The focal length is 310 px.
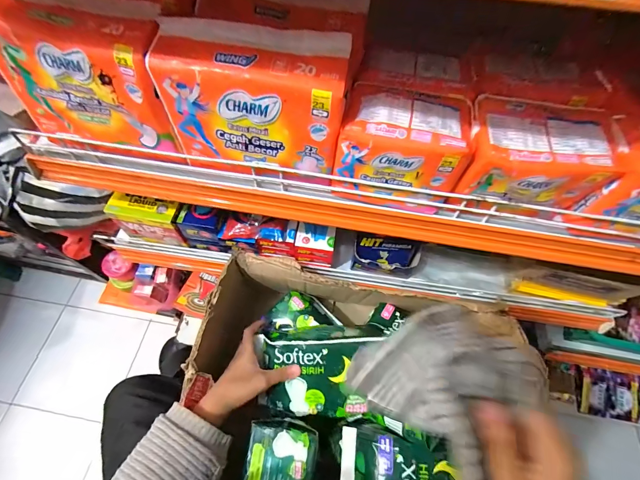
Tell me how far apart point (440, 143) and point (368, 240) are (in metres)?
0.23

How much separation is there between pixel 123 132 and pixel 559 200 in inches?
19.07

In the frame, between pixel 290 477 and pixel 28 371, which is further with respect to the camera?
pixel 28 371

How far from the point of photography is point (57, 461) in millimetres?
953

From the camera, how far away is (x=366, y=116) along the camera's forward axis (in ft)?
0.98

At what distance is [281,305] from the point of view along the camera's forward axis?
0.54 m

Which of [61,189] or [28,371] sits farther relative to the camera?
[28,371]

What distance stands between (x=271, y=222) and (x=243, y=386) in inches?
9.23

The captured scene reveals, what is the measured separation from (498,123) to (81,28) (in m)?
0.41

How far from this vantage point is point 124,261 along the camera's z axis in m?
0.87

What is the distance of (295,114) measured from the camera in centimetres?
29.0

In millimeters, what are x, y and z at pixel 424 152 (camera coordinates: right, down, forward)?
(97, -81, 293)

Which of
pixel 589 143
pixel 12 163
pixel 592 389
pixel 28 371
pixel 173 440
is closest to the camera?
pixel 589 143

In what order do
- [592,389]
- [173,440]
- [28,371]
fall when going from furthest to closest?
[28,371] → [592,389] → [173,440]

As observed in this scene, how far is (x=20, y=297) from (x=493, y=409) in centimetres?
141.4

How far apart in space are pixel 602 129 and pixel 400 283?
0.31 m

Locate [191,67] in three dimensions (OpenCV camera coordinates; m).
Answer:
(-0.113, -0.151, 0.271)

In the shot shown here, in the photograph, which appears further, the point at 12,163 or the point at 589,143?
the point at 12,163

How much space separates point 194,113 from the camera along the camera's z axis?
1.021ft

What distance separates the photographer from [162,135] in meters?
0.34

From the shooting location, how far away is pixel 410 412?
0.25 metres

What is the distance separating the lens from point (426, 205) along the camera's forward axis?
1.175 ft

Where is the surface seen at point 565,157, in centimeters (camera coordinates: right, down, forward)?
(22.2, -7.4, 28.9)
